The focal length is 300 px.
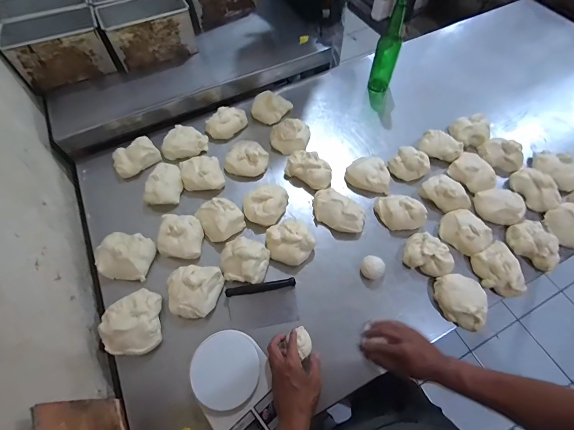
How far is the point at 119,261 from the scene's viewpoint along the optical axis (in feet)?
2.346

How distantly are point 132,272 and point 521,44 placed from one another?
5.143 ft

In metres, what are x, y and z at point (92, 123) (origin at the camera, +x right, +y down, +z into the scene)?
(-0.576, -0.272, 0.886)

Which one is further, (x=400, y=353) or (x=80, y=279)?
(x=80, y=279)

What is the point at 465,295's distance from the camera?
2.167 feet

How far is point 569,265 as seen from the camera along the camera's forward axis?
1.605m

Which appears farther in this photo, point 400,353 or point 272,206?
point 272,206

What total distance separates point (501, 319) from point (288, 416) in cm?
147.5

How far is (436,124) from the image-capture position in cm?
118.8

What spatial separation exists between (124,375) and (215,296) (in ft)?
0.769

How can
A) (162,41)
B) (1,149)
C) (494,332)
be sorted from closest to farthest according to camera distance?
(1,149) → (162,41) → (494,332)

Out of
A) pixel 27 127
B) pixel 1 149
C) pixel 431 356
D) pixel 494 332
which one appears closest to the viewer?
pixel 431 356

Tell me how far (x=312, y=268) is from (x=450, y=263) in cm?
31.7

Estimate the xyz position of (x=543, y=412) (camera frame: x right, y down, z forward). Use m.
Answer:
(0.383, 0.295, 0.447)

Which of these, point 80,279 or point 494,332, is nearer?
point 80,279

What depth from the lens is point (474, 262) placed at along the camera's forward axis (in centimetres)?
71.5

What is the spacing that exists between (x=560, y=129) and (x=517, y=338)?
1035mm

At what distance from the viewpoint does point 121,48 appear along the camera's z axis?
0.932 m

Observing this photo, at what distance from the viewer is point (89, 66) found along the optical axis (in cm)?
93.9

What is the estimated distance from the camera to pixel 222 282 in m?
0.700

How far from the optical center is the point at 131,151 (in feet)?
2.840

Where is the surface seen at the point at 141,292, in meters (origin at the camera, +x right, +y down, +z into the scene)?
(-0.329, 0.174, 0.675)

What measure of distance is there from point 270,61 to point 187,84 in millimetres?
297
